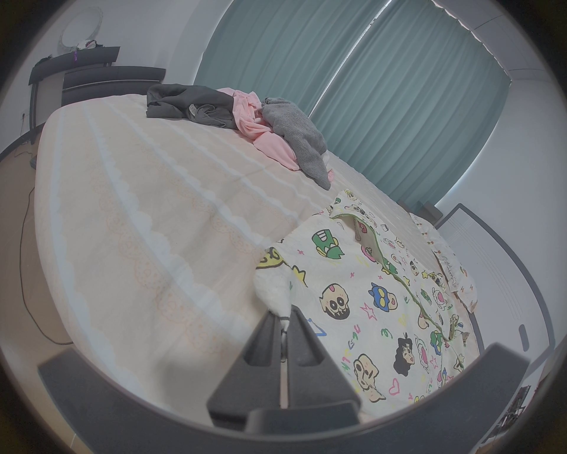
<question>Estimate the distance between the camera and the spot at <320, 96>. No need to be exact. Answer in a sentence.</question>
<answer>The estimated depth of the spot at <320, 96> from the camera is 45 in.</answer>
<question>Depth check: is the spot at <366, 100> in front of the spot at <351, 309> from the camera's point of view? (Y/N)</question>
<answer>N</answer>
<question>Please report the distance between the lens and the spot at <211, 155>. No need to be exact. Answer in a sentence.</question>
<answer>The camera is separated from the spot at <211, 155> by 9 in.</answer>
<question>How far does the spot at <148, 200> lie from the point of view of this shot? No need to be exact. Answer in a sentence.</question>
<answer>The spot at <148, 200> is at a depth of 5 in.</answer>
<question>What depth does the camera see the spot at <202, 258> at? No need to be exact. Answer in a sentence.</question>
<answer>From where the picture was taken, the spot at <202, 258> is about 4 in away.</answer>
